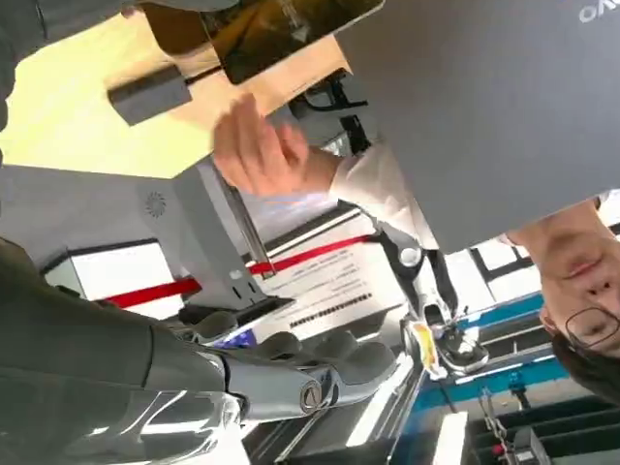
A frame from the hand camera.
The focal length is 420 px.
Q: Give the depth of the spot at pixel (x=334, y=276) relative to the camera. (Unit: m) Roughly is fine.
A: 5.78 m
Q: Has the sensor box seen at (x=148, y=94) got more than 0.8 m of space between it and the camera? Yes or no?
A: no
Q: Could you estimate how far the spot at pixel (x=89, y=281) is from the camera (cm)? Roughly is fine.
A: 312 cm
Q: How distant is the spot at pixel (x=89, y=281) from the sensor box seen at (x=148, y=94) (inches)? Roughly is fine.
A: 126 in
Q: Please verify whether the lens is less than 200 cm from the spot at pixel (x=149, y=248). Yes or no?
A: no
